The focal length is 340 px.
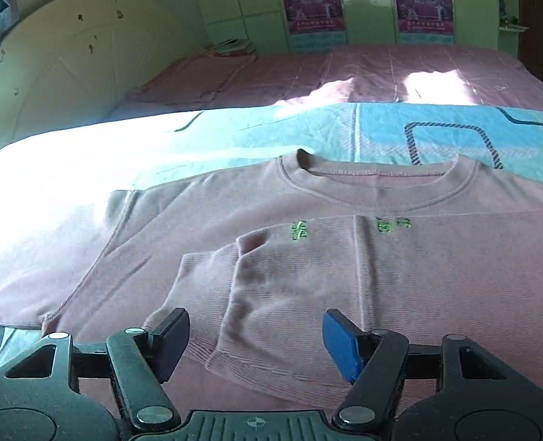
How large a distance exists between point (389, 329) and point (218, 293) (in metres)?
0.12

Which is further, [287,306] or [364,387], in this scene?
[287,306]

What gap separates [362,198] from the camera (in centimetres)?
28.9

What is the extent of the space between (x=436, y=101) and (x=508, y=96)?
0.29 m

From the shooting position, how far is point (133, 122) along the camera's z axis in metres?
0.58

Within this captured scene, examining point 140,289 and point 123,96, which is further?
point 123,96

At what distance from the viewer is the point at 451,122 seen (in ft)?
1.26

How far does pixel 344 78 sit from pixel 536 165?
104.3 cm

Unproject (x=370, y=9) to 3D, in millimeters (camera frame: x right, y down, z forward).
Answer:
(665, -1391, 1898)

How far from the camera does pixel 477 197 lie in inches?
10.67

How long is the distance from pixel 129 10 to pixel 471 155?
1765 millimetres

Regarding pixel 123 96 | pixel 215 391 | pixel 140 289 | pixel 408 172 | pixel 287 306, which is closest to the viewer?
pixel 215 391

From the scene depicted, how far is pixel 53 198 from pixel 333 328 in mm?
463

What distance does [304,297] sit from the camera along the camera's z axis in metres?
0.23

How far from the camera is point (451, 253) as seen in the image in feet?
0.76

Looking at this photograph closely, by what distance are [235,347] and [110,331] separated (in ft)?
0.34

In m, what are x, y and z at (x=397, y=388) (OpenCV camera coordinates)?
(0.028, 0.037, 0.066)

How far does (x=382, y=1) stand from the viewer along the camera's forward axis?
1.84 metres

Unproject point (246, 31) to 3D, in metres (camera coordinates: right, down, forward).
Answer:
(-0.164, -1.366, 2.215)

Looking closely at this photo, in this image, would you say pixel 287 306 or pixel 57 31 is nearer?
pixel 287 306

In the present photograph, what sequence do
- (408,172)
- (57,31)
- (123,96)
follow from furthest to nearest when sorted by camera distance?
(123,96) > (57,31) > (408,172)

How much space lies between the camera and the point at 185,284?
10.23 inches

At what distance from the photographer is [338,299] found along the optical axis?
0.22 metres
